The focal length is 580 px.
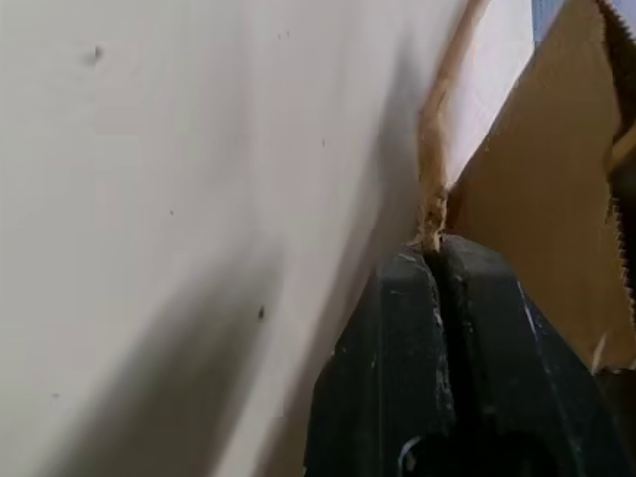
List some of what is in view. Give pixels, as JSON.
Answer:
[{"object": "thin handle", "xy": [432, 146]}]

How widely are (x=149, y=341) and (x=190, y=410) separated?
0.046ft

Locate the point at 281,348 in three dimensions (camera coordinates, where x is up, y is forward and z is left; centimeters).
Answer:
(-2.1, 11.1, 0.7)

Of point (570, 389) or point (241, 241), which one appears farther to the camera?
point (241, 241)

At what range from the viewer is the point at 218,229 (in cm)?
9.3

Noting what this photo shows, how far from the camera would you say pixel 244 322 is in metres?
0.101

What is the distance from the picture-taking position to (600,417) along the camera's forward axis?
60 millimetres

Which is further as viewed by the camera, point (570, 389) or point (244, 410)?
point (244, 410)

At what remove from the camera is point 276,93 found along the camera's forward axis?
10.5cm

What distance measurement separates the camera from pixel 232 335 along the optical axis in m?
0.098

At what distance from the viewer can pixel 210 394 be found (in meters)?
0.094

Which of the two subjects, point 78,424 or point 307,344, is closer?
point 78,424

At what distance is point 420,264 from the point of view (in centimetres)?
8.2

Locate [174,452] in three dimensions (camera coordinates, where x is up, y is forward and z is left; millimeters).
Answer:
(-31, 87, 20)

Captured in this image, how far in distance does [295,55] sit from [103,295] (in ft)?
0.192

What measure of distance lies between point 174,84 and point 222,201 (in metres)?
0.020

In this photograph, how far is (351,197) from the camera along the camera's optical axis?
0.138 metres

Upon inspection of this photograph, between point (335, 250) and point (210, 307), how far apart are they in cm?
4.5
